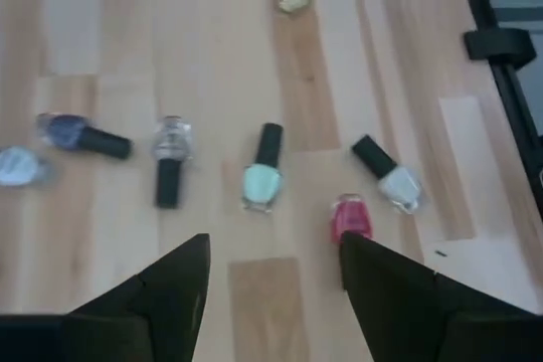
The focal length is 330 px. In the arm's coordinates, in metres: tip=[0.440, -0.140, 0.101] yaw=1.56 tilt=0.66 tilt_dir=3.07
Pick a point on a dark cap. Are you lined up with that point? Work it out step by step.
Dark cap: pixel (268, 151)
Going straight down, the gripper lands at: (258, 264)
Gap right in the image: about 0.006 m
Gap up in the image: about 0.075 m
Image right, in the arm's axes = (cos(yaw), sin(yaw)) = (cos(1.56), sin(1.56)) = (0.011, 1.000)
Image up, in the arm's axes = (-sin(yaw), cos(yaw)) = (-1.000, 0.011)
Move = gap right * image right + gap up * image up = 0.006 * (0.011, 1.000) + 0.075 * (-1.000, 0.011) = (-0.075, 0.007) m
Target = tip + move = (0.440, -0.140) + (-0.075, 0.007) = (0.365, -0.133) m
Length of the move = sqrt((-0.075)^2 + 0.007^2) = 0.075 m
Lined up (within 0.02 m)? 0.075 >= 0.02, so no
